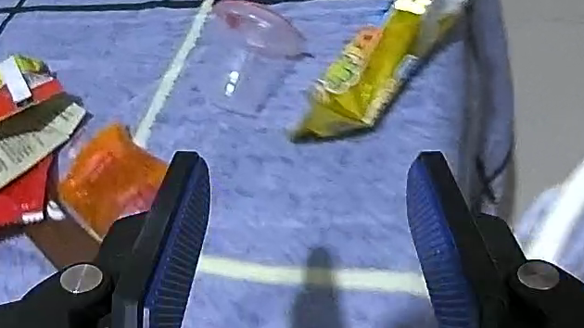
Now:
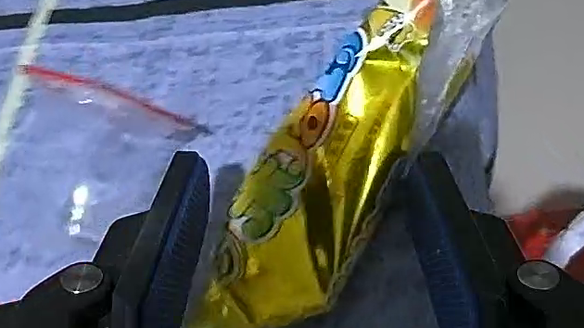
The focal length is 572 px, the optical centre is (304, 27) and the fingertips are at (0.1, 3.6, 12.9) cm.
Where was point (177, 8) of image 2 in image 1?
out of view
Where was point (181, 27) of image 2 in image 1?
[298, 7]
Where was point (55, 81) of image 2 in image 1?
[217, 32]
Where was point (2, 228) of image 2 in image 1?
[176, 106]
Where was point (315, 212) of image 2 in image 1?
[365, 74]
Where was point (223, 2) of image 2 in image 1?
out of view
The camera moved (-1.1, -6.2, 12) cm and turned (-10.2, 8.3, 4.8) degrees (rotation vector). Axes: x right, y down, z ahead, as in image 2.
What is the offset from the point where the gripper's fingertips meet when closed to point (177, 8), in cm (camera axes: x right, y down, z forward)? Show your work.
In image 1: out of view, so can't triangulate
Estimated depth ~ 17.8 cm
Right of the camera = (x - centre x) * depth / focal length = (177 - 304) * 17.8 / 572 = -4.0 cm
Down from the camera = (y - centre y) * depth / focal length = (8 - 27) * 17.8 / 572 = -0.6 cm
From the fingertips = (right, down, depth) - fingertips = (-4.0, -0.6, 17.8) - (0.1, 3.6, 12.9) = (-4.1, -4.2, 4.9) cm
Would closing now pinch that exact spot? no
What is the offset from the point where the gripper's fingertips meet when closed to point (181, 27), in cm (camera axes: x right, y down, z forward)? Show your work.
In image 1: (298, 7)
Lens distortion: small
With the camera's turn undone = (298, 7) rotated by (10.2, -8.3, -4.8) degrees = (207, -94)
Shift in y = -94 - 27 = -121 px
Pixels from centre = -94 - 27 = -121 px
Depth = (focal length * move down - pixels from centre * move ahead) / shift = (572 * (-6.2) - (-121) * 12) / (-121) = (-3546.4 - (-1452)) / (-121) = -2094.4 / (-121) = 17.3 cm
Right of the camera = (x - centre x) * depth / focal length = (181 - 304) * 17.3 / 572 = -3.7 cm
Down from the camera = (y - centre y) * depth / focal length = (27 - 27) * 17.3 / 572 = 0.0 cm
From the fingertips = (right, down, depth) - fingertips = (-3.7, 0.0, 17.3) - (0.1, 3.6, 12.9) = (-3.8, -3.6, 4.4) cm
Would closing now pinch that exact spot? no
